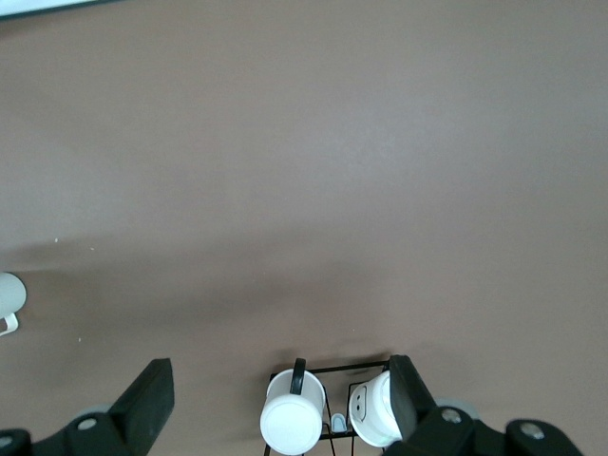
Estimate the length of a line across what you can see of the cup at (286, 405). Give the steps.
Actual span ~ 8.2 cm
Opposite edges: (265, 403), (322, 410)
Span in the image = sqrt((322 - 265)**2 + (410 - 403)**2) = 57 px
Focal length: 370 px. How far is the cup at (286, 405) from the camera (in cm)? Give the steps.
Depth = focal length * actual span / span in the image = 370 * 8.2 / 57 = 53.2 cm
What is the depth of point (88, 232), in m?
0.638
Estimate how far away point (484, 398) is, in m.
0.648
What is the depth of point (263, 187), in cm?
61.7
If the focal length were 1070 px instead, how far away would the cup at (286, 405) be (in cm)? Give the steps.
Depth = focal length * actual span / span in the image = 1070 * 8.2 / 57 = 153.9 cm
